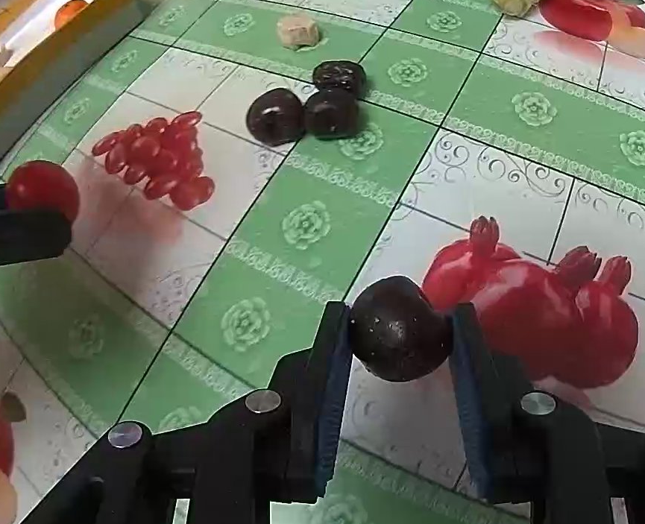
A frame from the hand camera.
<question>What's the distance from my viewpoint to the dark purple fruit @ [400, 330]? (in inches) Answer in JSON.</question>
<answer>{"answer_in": 4.4}</answer>
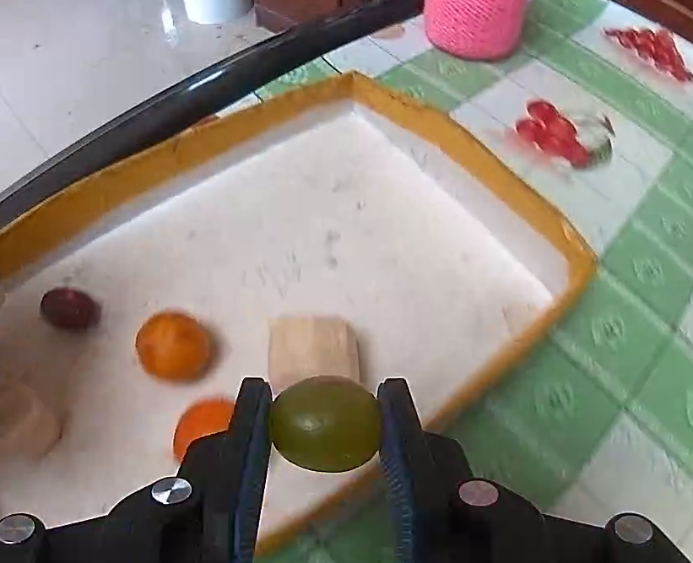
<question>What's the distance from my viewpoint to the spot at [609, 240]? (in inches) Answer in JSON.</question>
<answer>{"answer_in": 10.7}</answer>
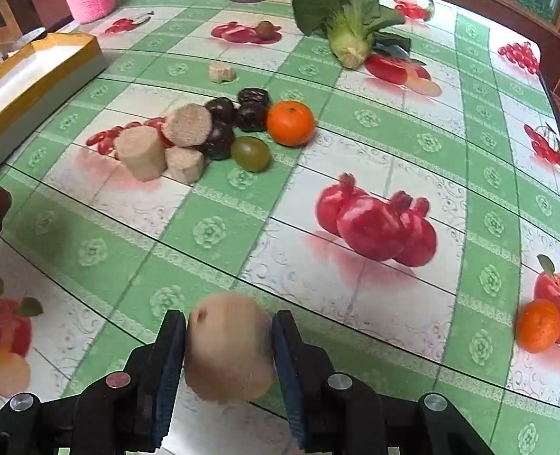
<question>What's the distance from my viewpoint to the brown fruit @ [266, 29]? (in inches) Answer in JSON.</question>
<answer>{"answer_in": 12.5}</answer>
